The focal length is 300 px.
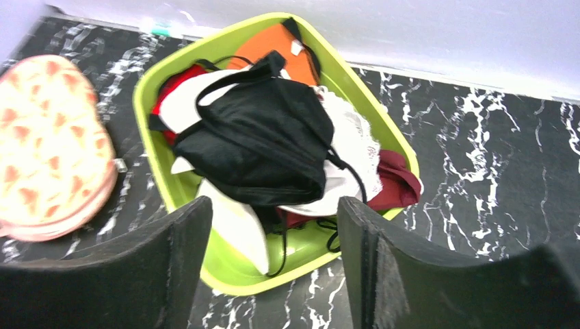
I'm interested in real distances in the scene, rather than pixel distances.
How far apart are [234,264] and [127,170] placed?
0.234 m

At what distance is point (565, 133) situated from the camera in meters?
0.410

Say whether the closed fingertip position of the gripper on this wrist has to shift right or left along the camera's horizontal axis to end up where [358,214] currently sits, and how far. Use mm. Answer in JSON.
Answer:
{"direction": "right", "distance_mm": 34}

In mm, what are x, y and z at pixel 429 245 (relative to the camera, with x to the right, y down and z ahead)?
(40, 22, 85)

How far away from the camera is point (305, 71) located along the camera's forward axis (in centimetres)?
44.7

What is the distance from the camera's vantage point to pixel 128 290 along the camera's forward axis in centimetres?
6.8

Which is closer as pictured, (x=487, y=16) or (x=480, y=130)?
(x=487, y=16)

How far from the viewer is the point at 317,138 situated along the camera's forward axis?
0.273m

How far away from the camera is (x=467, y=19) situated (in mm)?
394

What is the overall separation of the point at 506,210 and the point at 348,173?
25.7 centimetres

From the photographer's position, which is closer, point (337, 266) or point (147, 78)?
point (337, 266)

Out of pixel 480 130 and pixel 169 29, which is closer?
pixel 480 130

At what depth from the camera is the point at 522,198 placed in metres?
0.382

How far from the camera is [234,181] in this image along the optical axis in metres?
0.268

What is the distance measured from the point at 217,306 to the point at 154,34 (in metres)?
0.506

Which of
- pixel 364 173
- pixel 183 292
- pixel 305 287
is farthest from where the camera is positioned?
pixel 305 287

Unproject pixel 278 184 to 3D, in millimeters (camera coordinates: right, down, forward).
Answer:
(-11, 15, 269)

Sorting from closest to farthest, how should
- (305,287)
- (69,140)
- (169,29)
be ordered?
(305,287) → (69,140) → (169,29)

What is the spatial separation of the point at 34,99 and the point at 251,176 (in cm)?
47.8

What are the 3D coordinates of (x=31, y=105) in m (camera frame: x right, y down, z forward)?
(-0.436, -0.105, 0.493)

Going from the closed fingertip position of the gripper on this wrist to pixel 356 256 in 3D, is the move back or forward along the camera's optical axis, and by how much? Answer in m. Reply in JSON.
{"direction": "back", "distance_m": 0.039}

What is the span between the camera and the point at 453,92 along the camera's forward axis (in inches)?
17.86

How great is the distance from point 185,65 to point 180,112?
0.136 meters

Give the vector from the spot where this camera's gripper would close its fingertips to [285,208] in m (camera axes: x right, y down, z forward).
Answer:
(0.004, 0.020, 0.126)

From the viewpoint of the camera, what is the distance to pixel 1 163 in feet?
1.446

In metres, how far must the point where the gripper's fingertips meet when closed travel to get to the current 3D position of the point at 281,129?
0.121

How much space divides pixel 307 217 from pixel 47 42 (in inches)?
25.91
